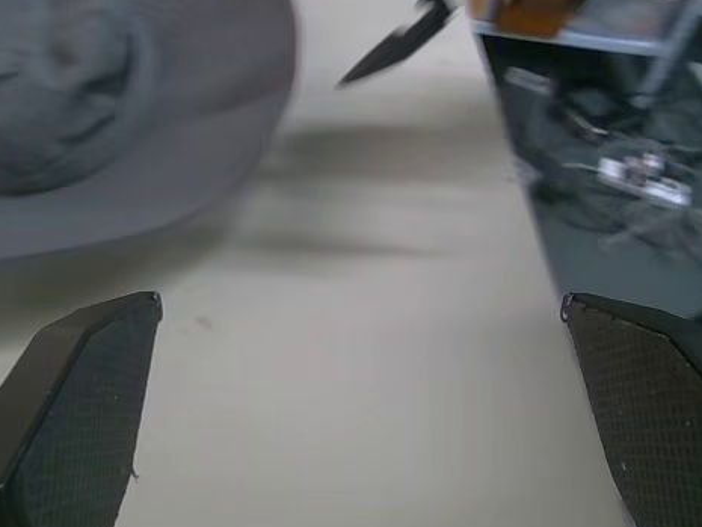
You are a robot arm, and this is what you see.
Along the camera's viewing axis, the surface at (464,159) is 430 mm out.
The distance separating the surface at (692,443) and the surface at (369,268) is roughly 286 mm.
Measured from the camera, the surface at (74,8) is 360 mm away.
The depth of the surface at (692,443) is 73 mm.
